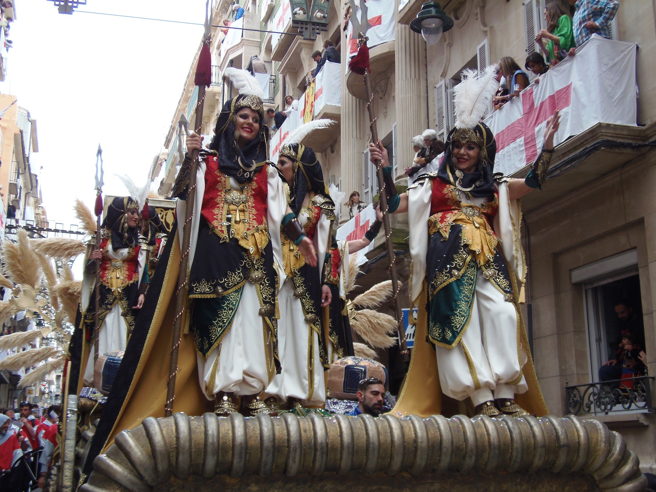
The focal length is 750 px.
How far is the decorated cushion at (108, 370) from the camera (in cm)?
571.1
